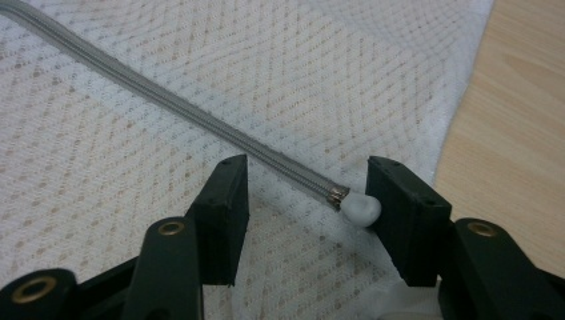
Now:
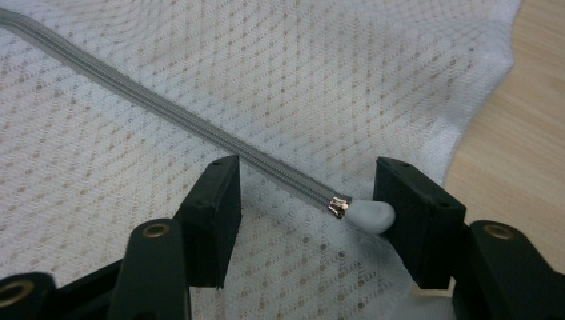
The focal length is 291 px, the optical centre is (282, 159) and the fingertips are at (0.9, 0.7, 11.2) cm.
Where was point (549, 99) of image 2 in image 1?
[509, 74]
